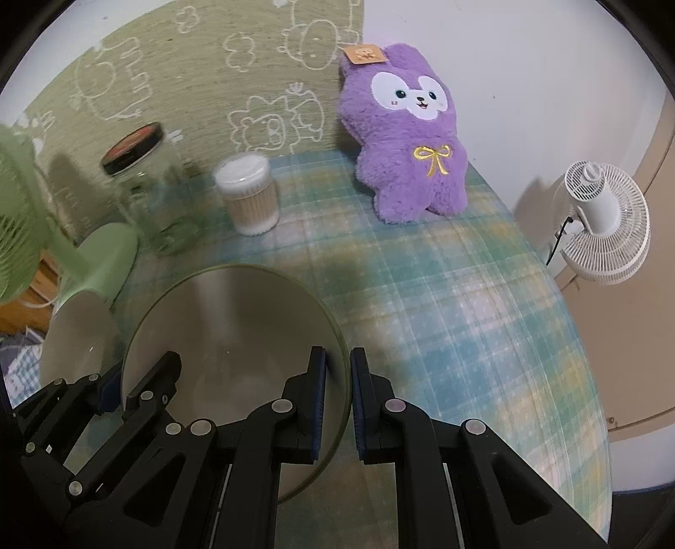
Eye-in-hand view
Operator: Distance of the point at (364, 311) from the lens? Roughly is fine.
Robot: About 220 mm
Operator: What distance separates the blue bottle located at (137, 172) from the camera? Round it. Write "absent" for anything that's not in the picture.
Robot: absent
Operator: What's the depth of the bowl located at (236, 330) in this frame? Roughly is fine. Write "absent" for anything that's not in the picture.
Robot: About 160 mm
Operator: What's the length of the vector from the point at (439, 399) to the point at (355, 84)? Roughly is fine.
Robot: About 301 mm
